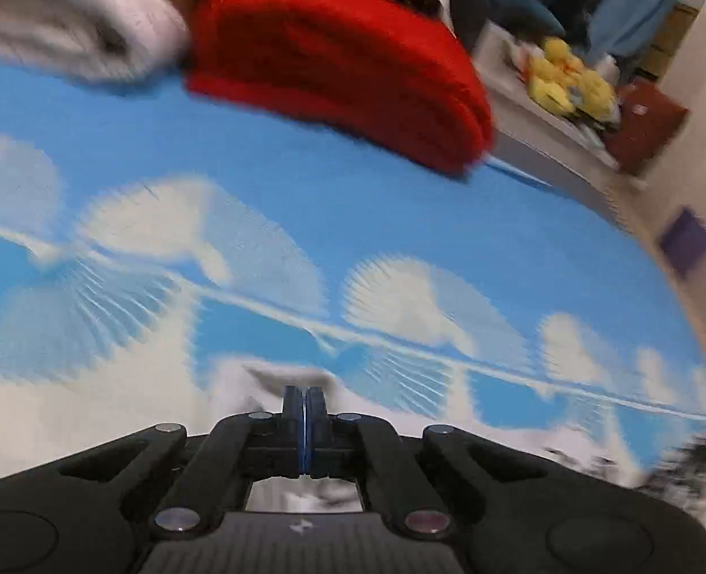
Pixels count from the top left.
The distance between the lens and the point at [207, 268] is three hundred ninety-five millimetres.
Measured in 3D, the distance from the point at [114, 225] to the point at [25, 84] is three hundred ninety-five millimetres.
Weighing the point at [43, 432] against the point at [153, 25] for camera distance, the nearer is the point at [43, 432].
